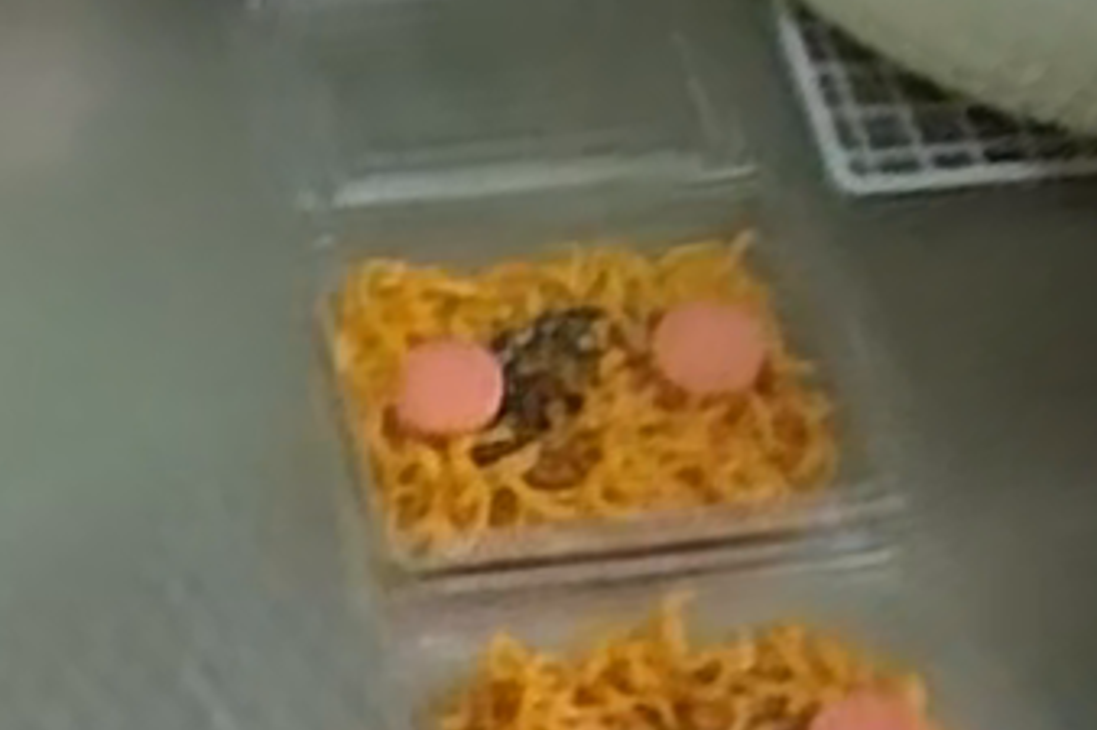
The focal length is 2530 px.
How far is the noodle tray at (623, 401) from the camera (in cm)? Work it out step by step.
Endpoints: (340, 423), (830, 386)
True size ≈ 10.1 cm
Size in pixels = √((830 − 340)² + (423 − 386)²) = 491 px
Distance = focal length × true size / size in pixels = 2530 × 10.1 / 491 = 52.0 cm
